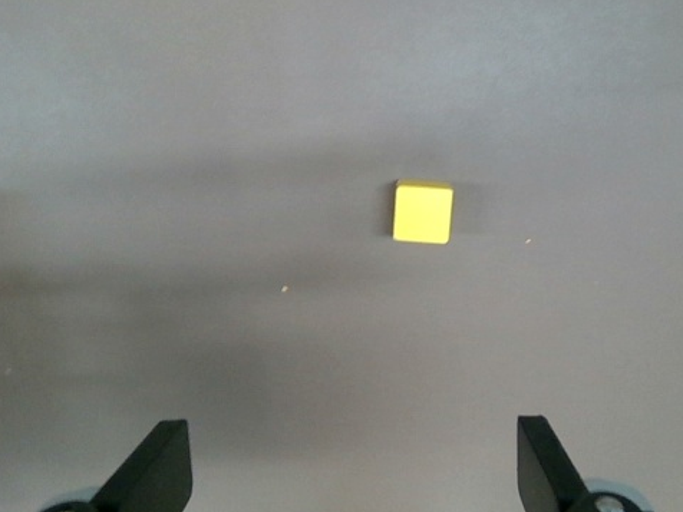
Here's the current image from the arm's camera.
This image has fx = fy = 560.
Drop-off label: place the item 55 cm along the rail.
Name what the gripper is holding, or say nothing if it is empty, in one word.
Nothing
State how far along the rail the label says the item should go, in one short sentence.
The item should go 55 cm along the rail.
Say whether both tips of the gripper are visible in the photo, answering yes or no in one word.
Yes
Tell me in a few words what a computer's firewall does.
Filters network traffic to block threats
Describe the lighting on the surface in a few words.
Dim and uneven, with soft shadows
Tell me the up/down offset of the yellow block at [424, 211] relative to the end effector's line of sight in the wrist image. Answer in mm. A rough figure will do. Say it as you would aloud.
up thirty-four millimetres
left/right distance from the fingertips to the yellow block at [424, 211]
Answer in mm. A rough figure will do. Say it as you would aloud.
right forty-three millimetres
